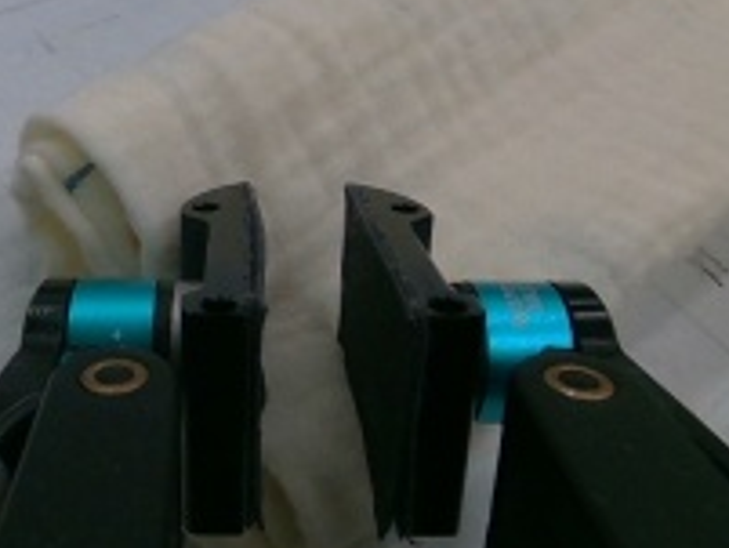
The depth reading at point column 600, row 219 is 12.6 cm.
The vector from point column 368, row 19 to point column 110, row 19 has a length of 5.0 cm.
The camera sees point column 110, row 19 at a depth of 14.3 cm.
